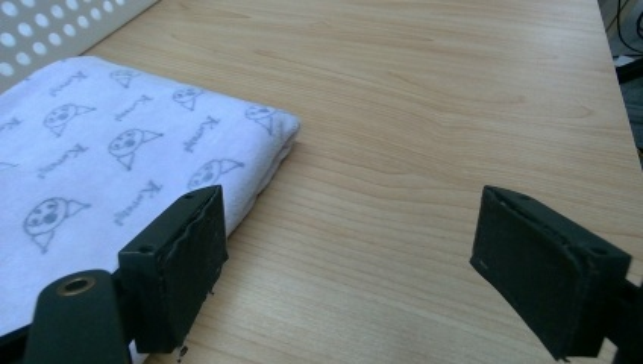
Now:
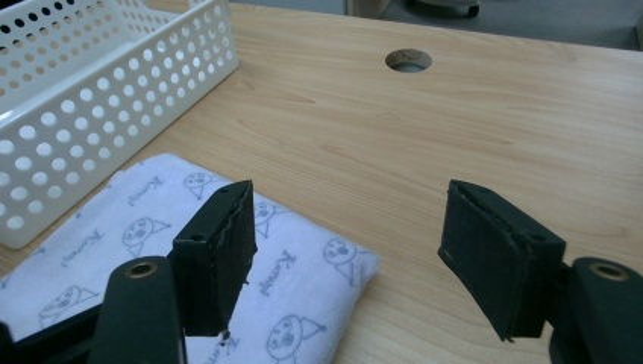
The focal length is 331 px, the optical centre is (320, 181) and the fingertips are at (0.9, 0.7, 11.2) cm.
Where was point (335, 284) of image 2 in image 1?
[254, 132]
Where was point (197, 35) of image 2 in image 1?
out of view
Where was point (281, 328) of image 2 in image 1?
[202, 171]
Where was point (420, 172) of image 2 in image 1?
[348, 65]
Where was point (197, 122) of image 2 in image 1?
[129, 38]
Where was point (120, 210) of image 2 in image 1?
[41, 99]
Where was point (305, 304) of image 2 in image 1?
[225, 149]
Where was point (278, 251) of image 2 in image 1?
[202, 117]
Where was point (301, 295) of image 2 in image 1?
[222, 145]
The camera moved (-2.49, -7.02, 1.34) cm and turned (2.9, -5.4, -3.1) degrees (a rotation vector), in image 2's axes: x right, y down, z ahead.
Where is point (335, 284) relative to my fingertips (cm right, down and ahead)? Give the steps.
Same point in image 1: (254, 132)
Lens distortion: small
With the camera's turn undone = (254, 132) rotated by (-2.9, 5.4, 3.1) degrees = (288, 147)
Disparity in y = 147 - 284 = -137 px
Pixels from centre = 147 - 181 = -34 px
Depth = (focal length · move down - pixels from centre · move ahead) / disparity = (331 · (-7.02) - (-34) · 1.34) / (-137) = (-2323.62 - (-45.56)) / (-137) = -2278.06 / (-137) = 16.6 cm
Right of the camera = (x - centre x) · depth / focal length = (335 - 320) · 16.6 / 331 = 0.8 cm
Down from the camera = (y - centre y) · depth / focal length = (284 - 181) · 16.6 / 331 = 5.2 cm
From the fingertips = (right, down, depth) - fingertips = (0.8, 5.2, 16.6) - (0.9, 0.7, 11.2) = (-0.1, 4.5, 5.4) cm
Between the fingers? no
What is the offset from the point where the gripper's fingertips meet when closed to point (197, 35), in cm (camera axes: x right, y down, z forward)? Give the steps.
Same point in image 1: out of view, so can't triangulate
Estimated depth ≈ 30.5 cm
Right of the camera ≈ -11.4 cm
Down from the camera ≈ -13.6 cm
From the fingertips = (right, down, depth) - fingertips = (-11.4, -13.6, 30.5) - (0.9, 0.7, 11.2) = (-12.3, -14.3, 19.3) cm
Between the fingers? no
